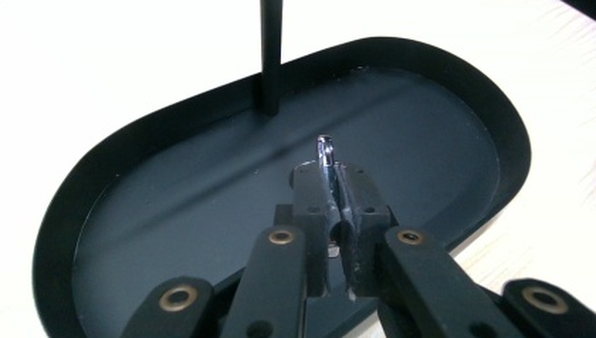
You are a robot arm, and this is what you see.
How far does the point at 528,189 lie from the point of view of this shot in inches?
8.5 in

What's the z-distance of the post at 271,63 from the camera in inches?
7.4 in

Would you say the tray floor at 425,141 is behind the point at 193,313, depth-wise, from the camera's view? Answer yes or no.
yes

Which lies at a shorter distance from the camera: the point at 413,47 or the point at 152,256?
the point at 152,256

how far the tray floor at 425,141 from the post at 271,63
I need it in inches.
4.9 in

what is distance of the point at 0,198 to the camera
I need it in inches.
6.9 in

Depth of the point at 256,152 from the viewer in inches?
8.1 in

I'd like the distance from the camera to the point at 132,44. I need it in inches.
9.8 in

